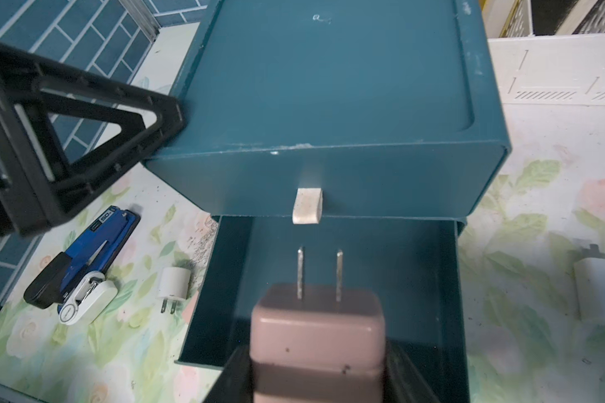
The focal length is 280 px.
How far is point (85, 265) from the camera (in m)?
0.396
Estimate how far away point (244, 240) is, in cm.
27.9
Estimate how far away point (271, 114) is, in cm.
15.3
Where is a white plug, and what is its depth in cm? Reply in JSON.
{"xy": [174, 276], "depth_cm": 35.2}
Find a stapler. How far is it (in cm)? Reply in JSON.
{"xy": [71, 283], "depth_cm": 38.5}
